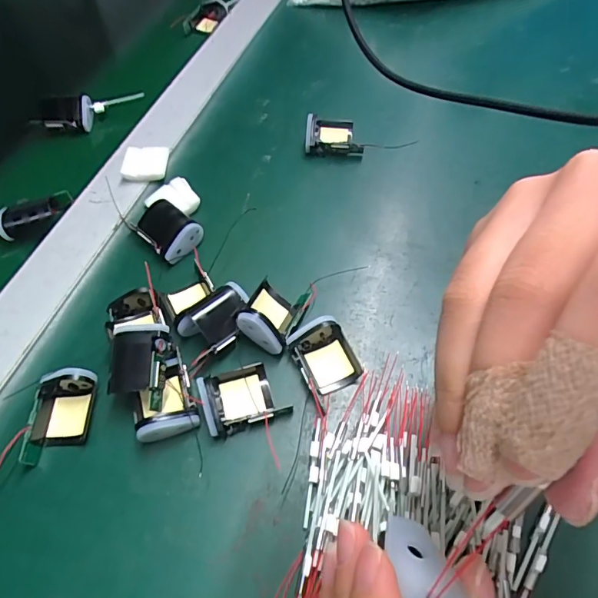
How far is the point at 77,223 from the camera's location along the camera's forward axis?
0.360 metres

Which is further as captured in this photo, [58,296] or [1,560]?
[58,296]

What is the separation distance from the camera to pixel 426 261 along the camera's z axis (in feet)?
1.108

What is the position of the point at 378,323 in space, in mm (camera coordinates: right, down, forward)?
(55, 17, 311)

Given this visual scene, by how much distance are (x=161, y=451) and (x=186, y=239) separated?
0.501 feet

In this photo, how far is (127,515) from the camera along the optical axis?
24.8cm

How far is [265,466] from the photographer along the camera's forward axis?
0.854 feet

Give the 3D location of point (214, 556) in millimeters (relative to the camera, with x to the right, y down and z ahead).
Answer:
(-44, 136, 236)

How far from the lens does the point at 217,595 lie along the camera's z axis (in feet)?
0.747

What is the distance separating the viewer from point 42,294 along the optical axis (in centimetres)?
32.5

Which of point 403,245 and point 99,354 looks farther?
point 403,245

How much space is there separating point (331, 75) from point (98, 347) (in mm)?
354

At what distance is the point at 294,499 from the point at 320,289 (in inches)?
5.58

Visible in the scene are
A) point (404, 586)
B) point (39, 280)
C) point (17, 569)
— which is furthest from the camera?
point (39, 280)

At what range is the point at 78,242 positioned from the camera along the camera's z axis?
1.155ft

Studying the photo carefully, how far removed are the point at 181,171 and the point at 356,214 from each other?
15.4 centimetres

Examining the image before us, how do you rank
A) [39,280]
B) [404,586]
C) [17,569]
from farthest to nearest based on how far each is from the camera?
[39,280] → [17,569] → [404,586]

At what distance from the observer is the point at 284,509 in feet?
0.813

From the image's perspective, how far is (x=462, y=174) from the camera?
1.269ft

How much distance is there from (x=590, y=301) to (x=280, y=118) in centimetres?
40.4

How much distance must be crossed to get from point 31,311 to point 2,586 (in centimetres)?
16.8

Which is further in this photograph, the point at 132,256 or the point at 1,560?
the point at 132,256

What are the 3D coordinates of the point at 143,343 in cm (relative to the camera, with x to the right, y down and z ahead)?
(-9.4, 2.7, 26.9)
